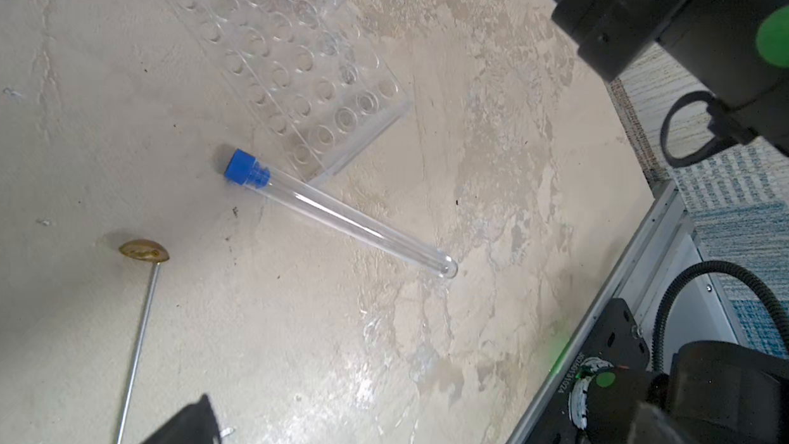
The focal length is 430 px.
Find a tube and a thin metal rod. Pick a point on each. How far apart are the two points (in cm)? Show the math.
Tube: at (246, 171), depth ~ 22.3 cm
Thin metal rod: at (157, 263), depth ~ 20.1 cm
Difference across the image ~ 5.2 cm
Depth difference = 22.3 - 20.1 = 2.2 cm
Straight-line distance = sqrt(difference across the image**2 + depth difference**2) = sqrt(5.2**2 + 2.2**2) = 5.6 cm
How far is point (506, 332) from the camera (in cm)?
32.5
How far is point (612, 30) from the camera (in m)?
0.117
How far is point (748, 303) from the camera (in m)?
0.553
